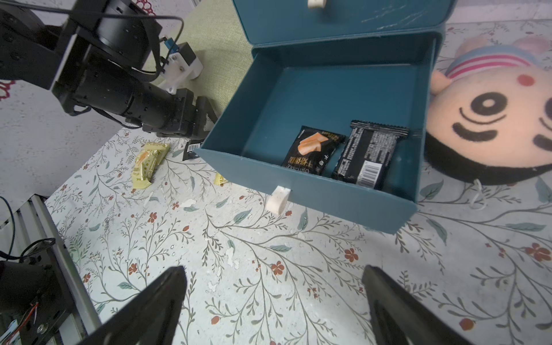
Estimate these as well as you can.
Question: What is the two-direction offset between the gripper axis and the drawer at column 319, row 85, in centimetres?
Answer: 6.0 centimetres to the right, 6.6 centimetres up

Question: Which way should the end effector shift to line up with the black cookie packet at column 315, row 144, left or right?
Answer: Right

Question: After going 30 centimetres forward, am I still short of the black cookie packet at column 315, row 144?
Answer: No

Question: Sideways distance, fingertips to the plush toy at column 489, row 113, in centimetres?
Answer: 19.1 centimetres to the right

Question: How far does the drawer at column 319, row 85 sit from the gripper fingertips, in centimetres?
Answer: About 23.8 centimetres

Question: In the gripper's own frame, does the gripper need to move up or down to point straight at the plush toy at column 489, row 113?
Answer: Up

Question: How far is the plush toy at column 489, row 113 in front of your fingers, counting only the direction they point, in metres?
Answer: About 0.113 metres

